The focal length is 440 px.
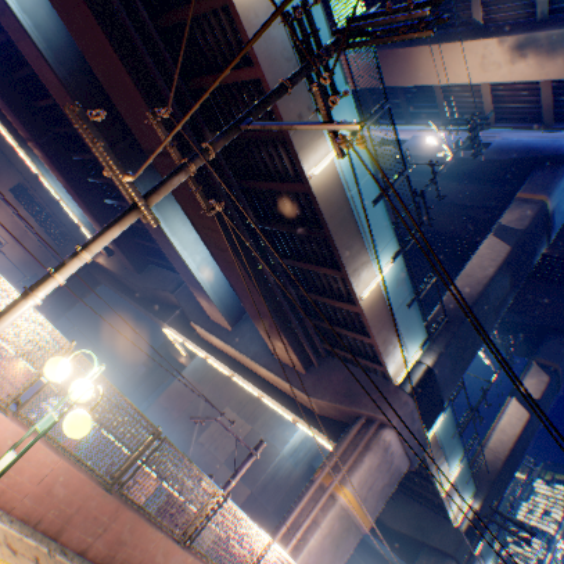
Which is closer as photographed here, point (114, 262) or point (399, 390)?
point (399, 390)

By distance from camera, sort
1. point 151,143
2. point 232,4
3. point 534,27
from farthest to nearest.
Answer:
1. point 534,27
2. point 151,143
3. point 232,4

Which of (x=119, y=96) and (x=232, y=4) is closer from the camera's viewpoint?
(x=232, y=4)

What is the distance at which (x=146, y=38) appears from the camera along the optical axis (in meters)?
11.3

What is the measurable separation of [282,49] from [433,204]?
22.8 m

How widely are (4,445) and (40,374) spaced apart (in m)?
1.07

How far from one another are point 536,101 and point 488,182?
504 centimetres

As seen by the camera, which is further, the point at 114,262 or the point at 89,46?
the point at 114,262

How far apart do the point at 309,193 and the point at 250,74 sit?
365cm

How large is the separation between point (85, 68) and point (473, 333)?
19.4 meters

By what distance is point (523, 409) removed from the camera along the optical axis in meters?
30.6

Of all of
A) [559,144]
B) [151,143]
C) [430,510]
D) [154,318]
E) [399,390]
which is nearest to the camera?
[151,143]

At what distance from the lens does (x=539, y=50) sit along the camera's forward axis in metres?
19.1

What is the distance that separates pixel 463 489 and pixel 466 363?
10.2m

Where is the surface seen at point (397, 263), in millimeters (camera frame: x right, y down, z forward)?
(4012, -717, 16263)

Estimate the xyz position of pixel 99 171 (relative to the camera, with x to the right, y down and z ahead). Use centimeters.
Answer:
(-1131, -686, 2585)

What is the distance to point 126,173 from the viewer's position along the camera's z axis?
17.2 ft

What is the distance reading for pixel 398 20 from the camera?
6725mm

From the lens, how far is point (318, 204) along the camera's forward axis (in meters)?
12.7

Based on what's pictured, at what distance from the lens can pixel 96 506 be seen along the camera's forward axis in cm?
745

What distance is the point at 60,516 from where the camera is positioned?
7027mm

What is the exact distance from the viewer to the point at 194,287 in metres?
22.9

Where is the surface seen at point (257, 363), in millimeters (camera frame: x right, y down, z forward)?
(-1294, 3805, 21507)
